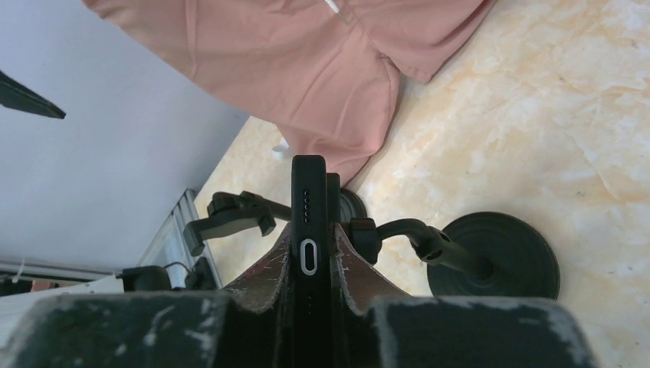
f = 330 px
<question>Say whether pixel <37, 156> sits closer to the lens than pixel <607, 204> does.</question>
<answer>No</answer>
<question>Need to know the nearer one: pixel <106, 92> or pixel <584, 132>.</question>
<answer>Pixel <584, 132></answer>
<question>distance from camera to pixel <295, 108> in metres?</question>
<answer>0.448 m</answer>
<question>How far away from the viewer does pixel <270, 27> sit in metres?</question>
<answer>0.379 m</answer>
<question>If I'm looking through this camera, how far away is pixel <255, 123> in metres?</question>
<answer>0.675 m</answer>
